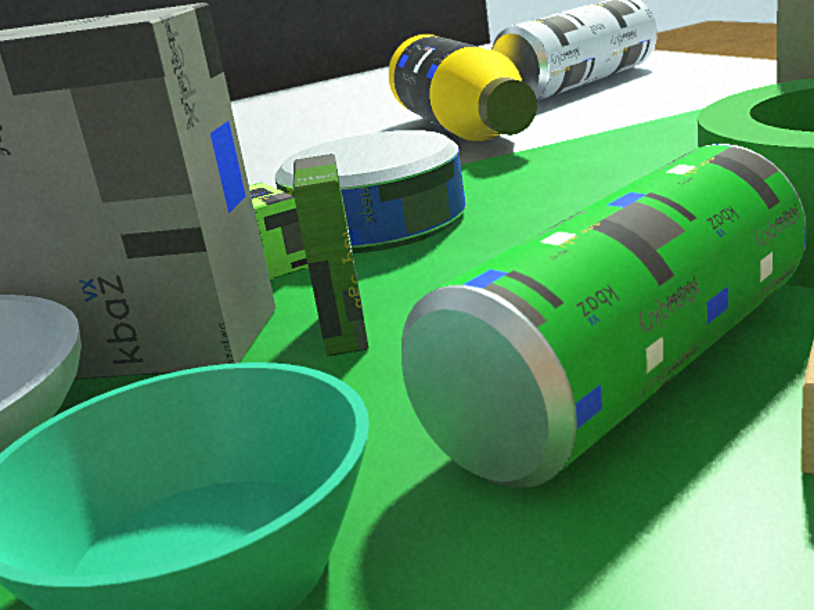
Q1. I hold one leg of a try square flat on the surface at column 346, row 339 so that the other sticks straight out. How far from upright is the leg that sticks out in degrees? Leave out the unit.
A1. 90

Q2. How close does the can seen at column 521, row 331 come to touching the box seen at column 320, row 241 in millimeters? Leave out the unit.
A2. 60

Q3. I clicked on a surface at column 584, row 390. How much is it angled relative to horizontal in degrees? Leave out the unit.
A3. 82

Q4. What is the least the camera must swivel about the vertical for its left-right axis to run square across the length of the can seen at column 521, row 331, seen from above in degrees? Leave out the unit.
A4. 47

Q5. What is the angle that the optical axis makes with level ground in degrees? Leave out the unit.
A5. 22

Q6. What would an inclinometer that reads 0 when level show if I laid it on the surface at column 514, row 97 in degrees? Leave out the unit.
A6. 90

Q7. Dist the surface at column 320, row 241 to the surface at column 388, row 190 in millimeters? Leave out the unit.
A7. 102

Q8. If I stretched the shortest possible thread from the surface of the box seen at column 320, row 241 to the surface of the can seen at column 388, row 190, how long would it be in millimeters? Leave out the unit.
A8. 58

